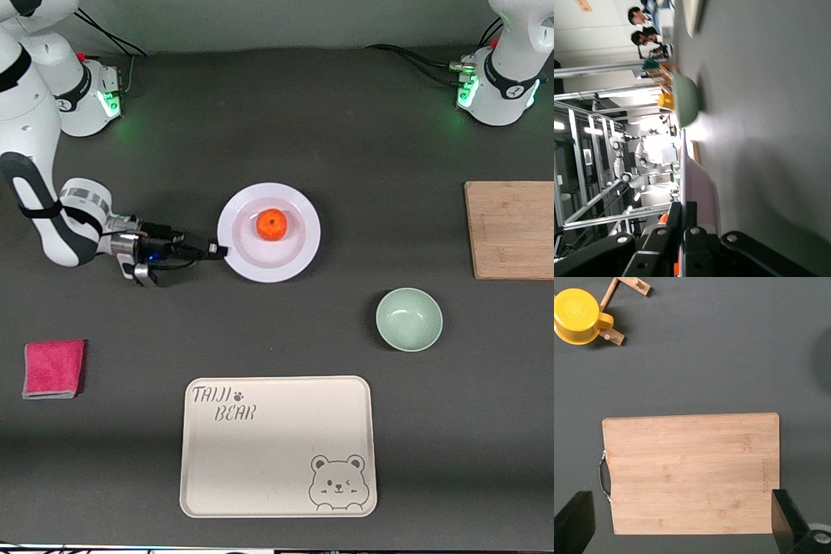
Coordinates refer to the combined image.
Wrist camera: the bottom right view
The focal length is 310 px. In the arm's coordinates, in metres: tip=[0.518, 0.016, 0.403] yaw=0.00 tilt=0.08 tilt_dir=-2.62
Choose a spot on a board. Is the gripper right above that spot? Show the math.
Board: pixel (689, 470)
Spot straight below the gripper: (712, 400)
Gap right in the picture ≈ -0.046 m
Gap up in the picture ≈ -0.134 m
Picture right, in the arm's axes = (cos(yaw), sin(yaw)) = (cos(0.00), sin(0.00)) = (1.000, 0.000)
Picture up, in the arm's axes = (-sin(yaw), cos(yaw)) = (0.000, 1.000)
Move = gap right × picture right + gap up × picture up = -0.046 × (1.000, 0.000) + (-0.134) × (0.000, 1.000) = (-0.046, -0.134) m
Goal = tip + move = (0.518, 0.016) + (-0.046, -0.134) = (0.472, -0.118) m
Length of the move = √((-0.046)² + (-0.134)²) = 0.142 m
Lined up (within 0.02 m)? 0.142 ≥ 0.02, so no
